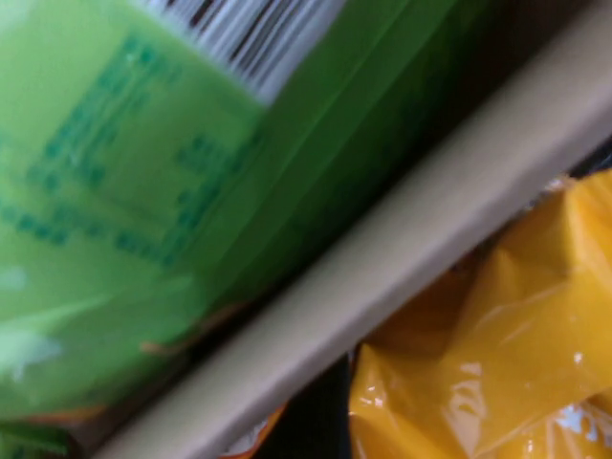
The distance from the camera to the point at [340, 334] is 7.5 cm.
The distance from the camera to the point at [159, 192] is 7.7 cm.
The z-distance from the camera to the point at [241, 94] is 7.4 cm.
